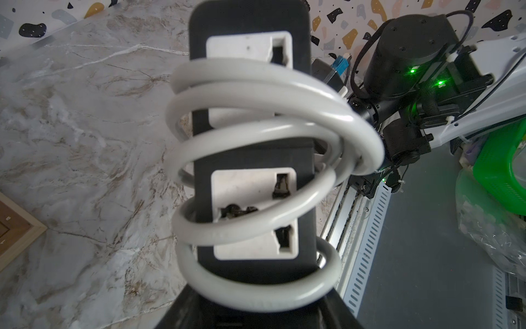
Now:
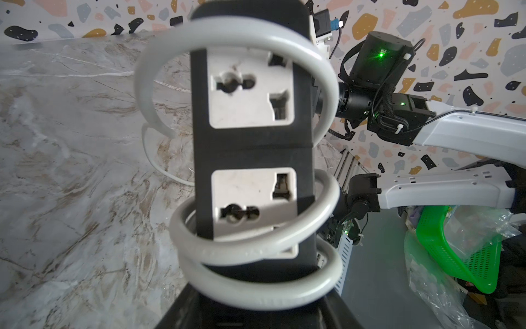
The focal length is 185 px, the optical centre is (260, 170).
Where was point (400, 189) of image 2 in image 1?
[457, 126]
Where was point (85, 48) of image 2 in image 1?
[89, 31]
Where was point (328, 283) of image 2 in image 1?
moved
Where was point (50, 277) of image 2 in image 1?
[119, 247]
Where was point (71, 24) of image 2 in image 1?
[69, 6]
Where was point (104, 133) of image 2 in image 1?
[128, 117]
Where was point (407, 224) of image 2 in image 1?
[461, 162]
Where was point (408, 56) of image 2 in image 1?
moved
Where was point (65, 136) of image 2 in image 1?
[97, 126]
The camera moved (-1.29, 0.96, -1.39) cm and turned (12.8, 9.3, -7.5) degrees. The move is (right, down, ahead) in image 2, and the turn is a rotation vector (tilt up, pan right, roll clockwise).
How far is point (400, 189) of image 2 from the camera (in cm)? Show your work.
In image 1: (457, 126)
Lens distortion: small
Without the rotation = (457, 126) rotated by (-12.8, -9.3, 7.5) degrees = (401, 191)
Shift in y = 191 − 189 = 2 px, too small to triangulate
Estimated depth ≈ 40.2 cm
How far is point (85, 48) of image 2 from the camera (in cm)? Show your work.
In image 1: (89, 31)
Lens distortion: small, but non-square pixels can throw off triangulation
Estimated depth ≈ 43.1 cm
